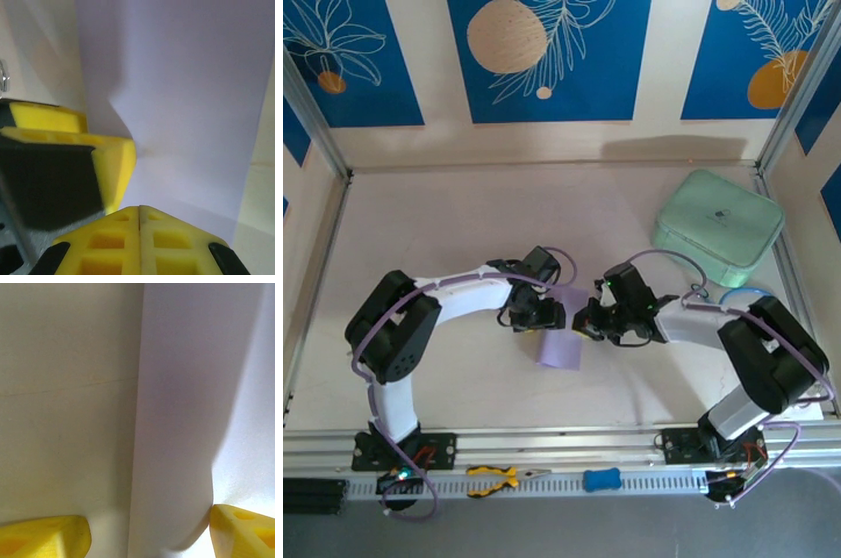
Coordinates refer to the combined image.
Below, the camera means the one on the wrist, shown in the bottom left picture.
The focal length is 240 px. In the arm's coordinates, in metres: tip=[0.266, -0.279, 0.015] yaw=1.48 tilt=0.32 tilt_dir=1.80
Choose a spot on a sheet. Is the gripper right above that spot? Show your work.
Sheet: at (185, 404)
Where the gripper would land: (140, 516)
Gap right in the picture ≈ 0.014 m
Gap up in the picture ≈ 0.045 m
Picture right, in the arm's axes = (cos(yaw), sin(yaw)) = (cos(1.48), sin(1.48)) = (0.091, 0.996)
Picture up, in the arm's axes = (-sin(yaw), cos(yaw)) = (-0.996, 0.091)
Move = gap right · picture right + gap up · picture up = 0.014 · (0.091, 0.996) + 0.045 · (-0.996, 0.091) = (-0.044, 0.018) m
New position = tip + move = (0.266, -0.279) + (-0.044, 0.018) = (0.222, -0.261) m
Distance to move = √((-0.044)² + 0.018²) = 0.048 m
Lined up (within 0.02 m)? 0.048 ≥ 0.02, so no
